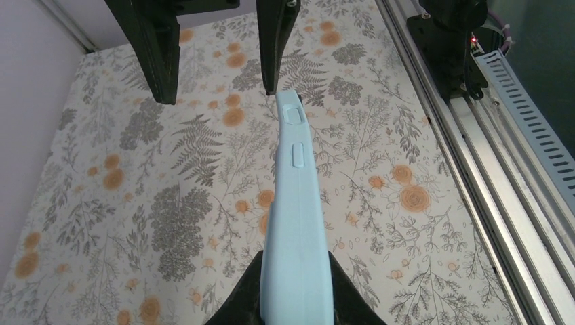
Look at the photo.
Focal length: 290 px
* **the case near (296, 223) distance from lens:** 7.7 cm.
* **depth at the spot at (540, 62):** 46.5 cm.
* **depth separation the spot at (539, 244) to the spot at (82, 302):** 6.9 cm.
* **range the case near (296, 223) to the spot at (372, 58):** 52.8 cm.
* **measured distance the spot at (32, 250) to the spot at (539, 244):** 73.3 cm.
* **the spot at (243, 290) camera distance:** 6.6 cm.
